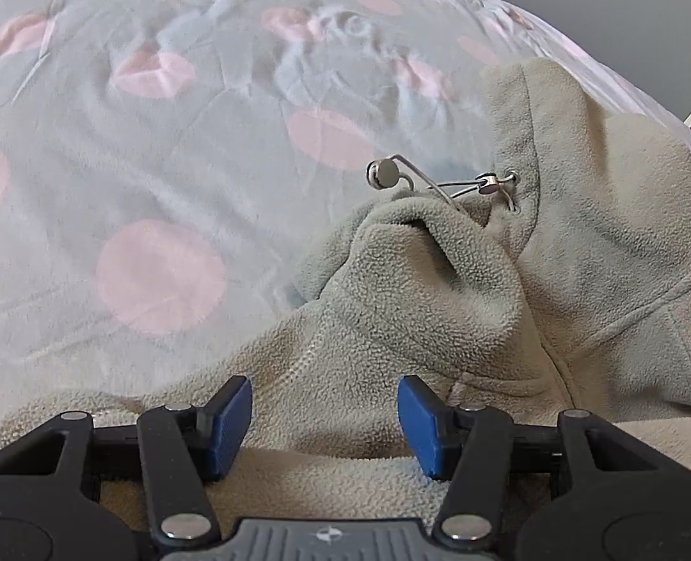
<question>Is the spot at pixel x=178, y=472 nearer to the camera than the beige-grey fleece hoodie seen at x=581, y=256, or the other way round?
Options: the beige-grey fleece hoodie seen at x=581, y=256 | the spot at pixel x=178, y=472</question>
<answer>the spot at pixel x=178, y=472</answer>
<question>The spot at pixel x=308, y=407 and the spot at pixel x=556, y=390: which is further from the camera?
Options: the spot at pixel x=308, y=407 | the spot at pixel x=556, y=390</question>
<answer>the spot at pixel x=556, y=390</answer>
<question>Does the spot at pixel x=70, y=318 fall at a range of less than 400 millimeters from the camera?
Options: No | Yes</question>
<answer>Yes</answer>
